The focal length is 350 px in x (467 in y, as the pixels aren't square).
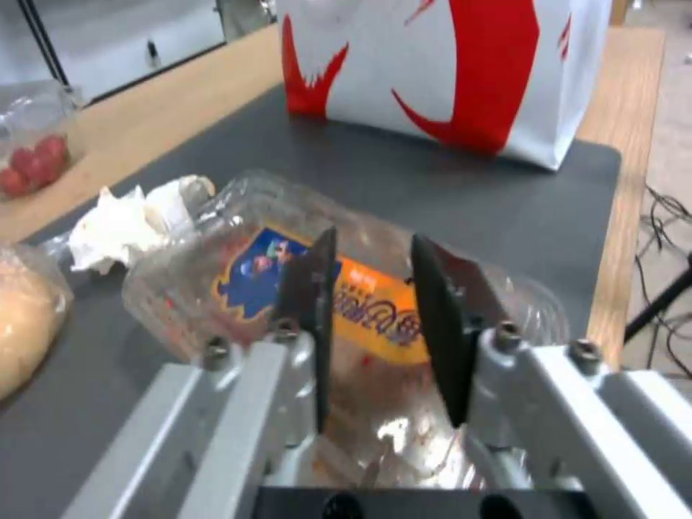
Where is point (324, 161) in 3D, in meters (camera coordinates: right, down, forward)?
(-0.020, -0.069, 0.326)

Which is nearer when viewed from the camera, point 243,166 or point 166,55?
point 243,166

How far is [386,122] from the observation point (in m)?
0.327

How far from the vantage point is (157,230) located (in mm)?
238

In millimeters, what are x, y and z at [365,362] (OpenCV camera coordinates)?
(11, 39, 178)

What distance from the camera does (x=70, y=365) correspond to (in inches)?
7.98

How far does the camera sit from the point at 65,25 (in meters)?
2.178

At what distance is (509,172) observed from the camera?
11.14 inches

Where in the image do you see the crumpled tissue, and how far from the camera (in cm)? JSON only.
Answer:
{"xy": [122, 219], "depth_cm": 23.5}

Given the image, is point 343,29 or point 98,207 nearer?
point 98,207

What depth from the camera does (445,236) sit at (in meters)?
0.242

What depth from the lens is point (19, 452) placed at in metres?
0.172

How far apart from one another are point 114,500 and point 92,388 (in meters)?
0.176

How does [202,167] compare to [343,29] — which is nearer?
[343,29]

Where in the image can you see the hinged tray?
[346, 303]

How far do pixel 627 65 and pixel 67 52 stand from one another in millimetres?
2905

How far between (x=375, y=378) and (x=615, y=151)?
26.6 cm

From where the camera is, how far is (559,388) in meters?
0.063

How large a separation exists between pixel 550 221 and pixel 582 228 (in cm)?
2.0
